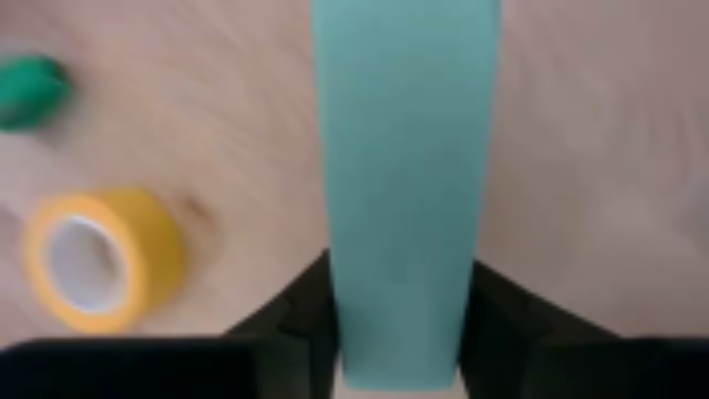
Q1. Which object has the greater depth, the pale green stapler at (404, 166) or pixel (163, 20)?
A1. pixel (163, 20)

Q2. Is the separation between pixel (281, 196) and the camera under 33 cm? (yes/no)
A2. yes

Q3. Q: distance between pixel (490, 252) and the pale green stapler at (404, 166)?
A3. approximately 8.7 cm

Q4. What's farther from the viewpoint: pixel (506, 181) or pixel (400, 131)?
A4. pixel (506, 181)

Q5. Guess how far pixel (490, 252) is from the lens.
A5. approximately 13.6 cm

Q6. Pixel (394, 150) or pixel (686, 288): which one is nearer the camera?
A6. pixel (394, 150)

